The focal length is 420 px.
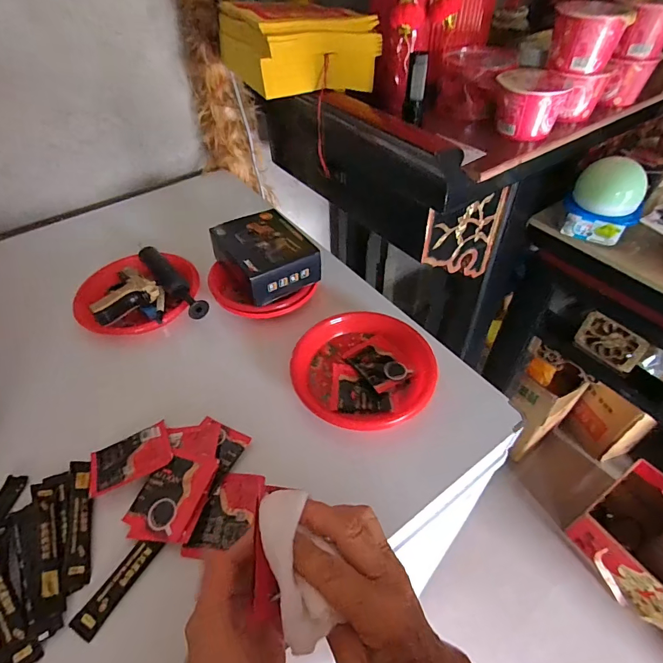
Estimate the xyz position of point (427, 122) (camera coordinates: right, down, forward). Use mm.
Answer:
(166, -361, 723)

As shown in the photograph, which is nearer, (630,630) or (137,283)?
(137,283)

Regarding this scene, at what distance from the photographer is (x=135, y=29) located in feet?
2.29

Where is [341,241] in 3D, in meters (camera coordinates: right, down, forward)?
(0.029, -0.259, 1.202)

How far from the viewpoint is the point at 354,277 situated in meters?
0.64

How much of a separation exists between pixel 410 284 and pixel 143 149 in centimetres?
101.8

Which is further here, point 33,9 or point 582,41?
point 33,9

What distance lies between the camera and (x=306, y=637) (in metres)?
0.24

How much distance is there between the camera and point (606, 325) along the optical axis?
2.540 ft

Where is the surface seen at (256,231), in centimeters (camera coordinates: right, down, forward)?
(-10.1, -13.4, 56.0)

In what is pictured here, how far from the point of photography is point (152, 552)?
37.0 centimetres

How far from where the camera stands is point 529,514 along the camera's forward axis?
1.27 m

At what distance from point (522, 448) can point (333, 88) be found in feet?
3.93

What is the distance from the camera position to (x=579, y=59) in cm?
57.5

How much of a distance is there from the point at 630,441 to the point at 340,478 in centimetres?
117.5

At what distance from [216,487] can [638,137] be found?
3.403 ft

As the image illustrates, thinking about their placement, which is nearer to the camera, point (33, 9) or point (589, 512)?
point (33, 9)

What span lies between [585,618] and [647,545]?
9.91 inches

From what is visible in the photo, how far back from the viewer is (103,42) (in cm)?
68.4

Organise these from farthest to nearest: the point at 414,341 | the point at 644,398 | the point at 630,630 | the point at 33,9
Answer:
the point at 630,630
the point at 644,398
the point at 33,9
the point at 414,341

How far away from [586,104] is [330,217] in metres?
0.69

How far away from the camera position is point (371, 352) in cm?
52.2

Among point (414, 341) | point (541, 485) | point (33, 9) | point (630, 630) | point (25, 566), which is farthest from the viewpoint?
point (541, 485)
